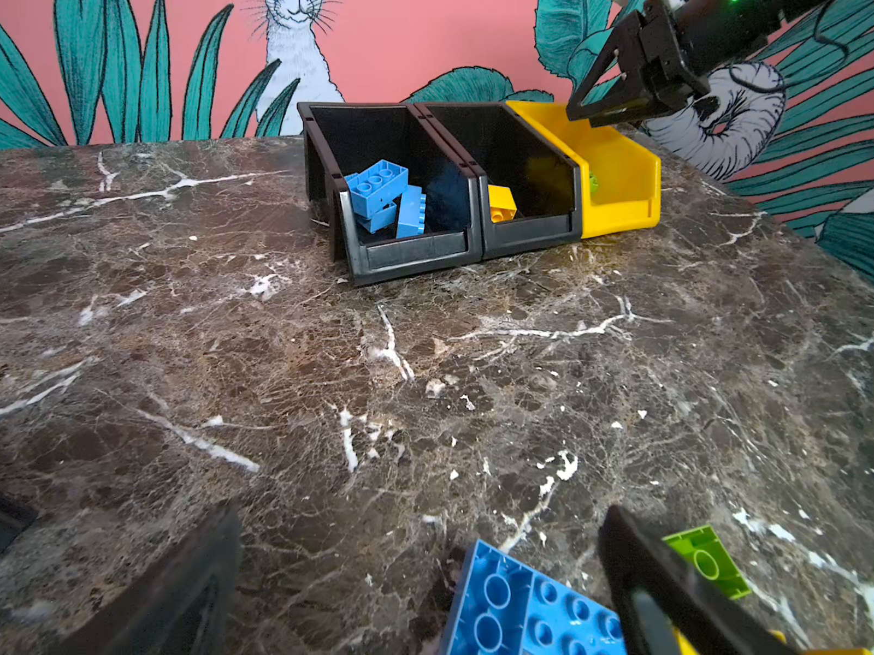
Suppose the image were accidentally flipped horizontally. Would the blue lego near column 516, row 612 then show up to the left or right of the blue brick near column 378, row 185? left
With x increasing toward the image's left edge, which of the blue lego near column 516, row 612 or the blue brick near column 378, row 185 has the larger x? the blue brick
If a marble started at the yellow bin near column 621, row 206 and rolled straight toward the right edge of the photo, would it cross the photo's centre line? no
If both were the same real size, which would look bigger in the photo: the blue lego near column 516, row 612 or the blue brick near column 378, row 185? the blue lego
